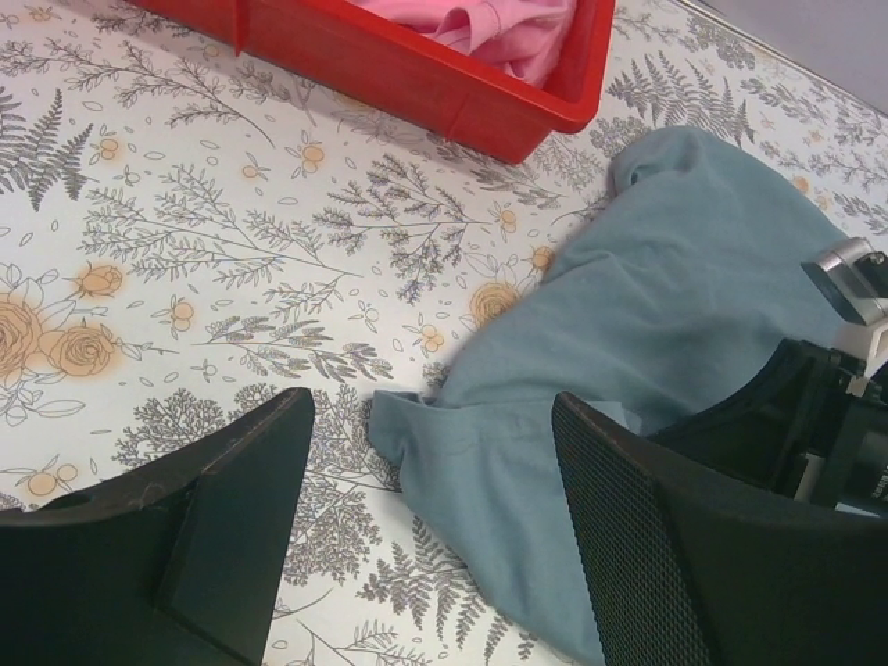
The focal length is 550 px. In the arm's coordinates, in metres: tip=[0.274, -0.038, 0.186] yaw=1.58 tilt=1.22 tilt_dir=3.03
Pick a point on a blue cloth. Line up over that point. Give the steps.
Blue cloth: pixel (658, 312)
Where the gripper would land: (330, 462)
Gap right in the image ≈ 0.219 m
Gap up in the image ≈ 0.111 m
Image right, in the arm's axes = (cos(yaw), sin(yaw)) = (cos(1.58), sin(1.58)) = (-0.009, 1.000)
Image up, in the arm's axes = (-sin(yaw), cos(yaw)) = (-1.000, -0.009)
Move = gap right × image right + gap up × image up = 0.219 × (-0.009, 1.000) + 0.111 × (-1.000, -0.009) = (-0.113, 0.218) m
New position = tip + move = (0.274, -0.038) + (-0.113, 0.218) = (0.161, 0.180) m
Length of the move = √((-0.113)² + 0.218²) = 0.246 m
Already lined up (within 0.02 m)? 0.246 ≥ 0.02, so no
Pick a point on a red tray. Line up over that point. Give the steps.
Red tray: pixel (335, 42)
Where the gripper would land: (330, 462)
Gap right in the image ≈ -0.023 m
Gap up in the image ≈ 0.240 m
Image right, in the arm's axes = (cos(yaw), sin(yaw)) = (cos(1.58), sin(1.58)) = (-0.009, 1.000)
Image up, in the arm's axes = (-sin(yaw), cos(yaw)) = (-1.000, -0.009)
Move = gap right × image right + gap up × image up = -0.023 × (-0.009, 1.000) + 0.240 × (-1.000, -0.009) = (-0.240, -0.025) m
New position = tip + move = (0.274, -0.038) + (-0.240, -0.025) = (0.034, -0.063) m
Length of the move = √((-0.240)² + (-0.025)²) = 0.241 m
Already lined up (within 0.02 m)? 0.241 ≥ 0.02, so no
